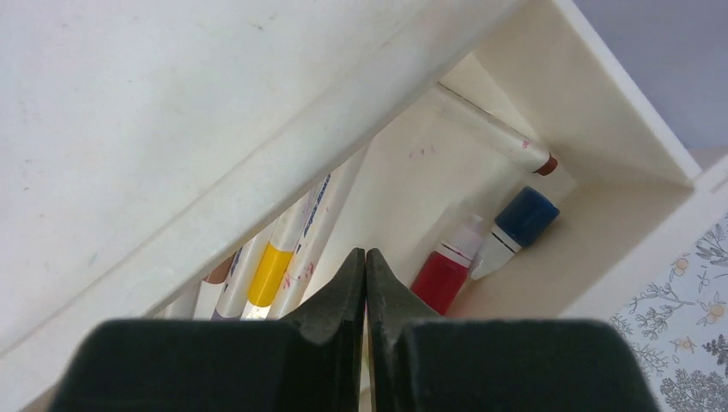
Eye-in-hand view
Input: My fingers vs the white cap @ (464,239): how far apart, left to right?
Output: 1.8 in to the right
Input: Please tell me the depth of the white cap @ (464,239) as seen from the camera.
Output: 6.9 in
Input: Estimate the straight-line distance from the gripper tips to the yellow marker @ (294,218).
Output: 1.8 in
